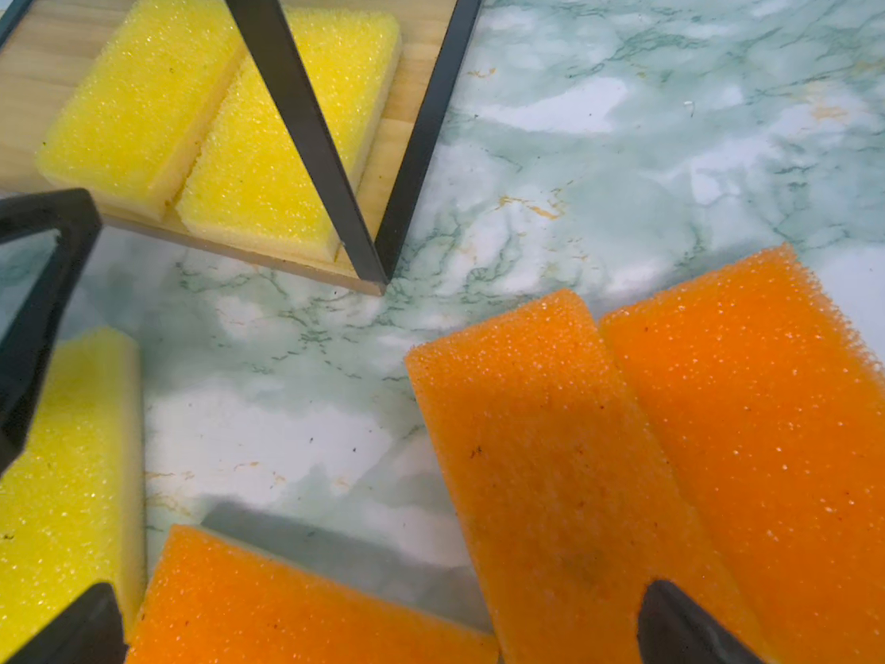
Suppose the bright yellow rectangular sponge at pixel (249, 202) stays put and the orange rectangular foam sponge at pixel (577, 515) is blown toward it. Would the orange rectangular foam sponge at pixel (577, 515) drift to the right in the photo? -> No
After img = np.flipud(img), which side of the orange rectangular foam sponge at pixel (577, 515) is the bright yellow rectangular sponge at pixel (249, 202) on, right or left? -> Left
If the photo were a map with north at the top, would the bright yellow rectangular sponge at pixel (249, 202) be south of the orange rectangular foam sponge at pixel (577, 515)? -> No
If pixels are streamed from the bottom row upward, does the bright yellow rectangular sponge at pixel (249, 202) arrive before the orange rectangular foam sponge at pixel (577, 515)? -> No
